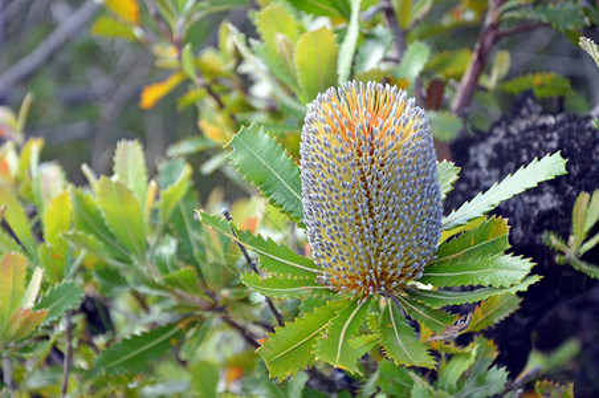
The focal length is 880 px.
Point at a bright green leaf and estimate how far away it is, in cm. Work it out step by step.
Position in the image: (467, 295)
Opposite edges: (410, 296), (540, 279)
Span in the image = √((540 − 410)² + (296 − 279)²) = 131 px
Physical span ≈ 6.9 cm
Depth = focal length × physical span / span in the image = 880 × 6.9 / 131 = 46.4 cm
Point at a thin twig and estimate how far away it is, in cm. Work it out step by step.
Position in the image: (253, 268)
Opposite edges: (223, 208), (281, 325)
Span in the image = √((281 − 223)² + (325 − 208)²) = 131 px
Physical span ≈ 7.9 cm
Depth = focal length × physical span / span in the image = 880 × 7.9 / 131 = 53.1 cm
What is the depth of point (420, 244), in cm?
48.1
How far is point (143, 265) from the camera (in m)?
0.611
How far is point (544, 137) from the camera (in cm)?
60.6
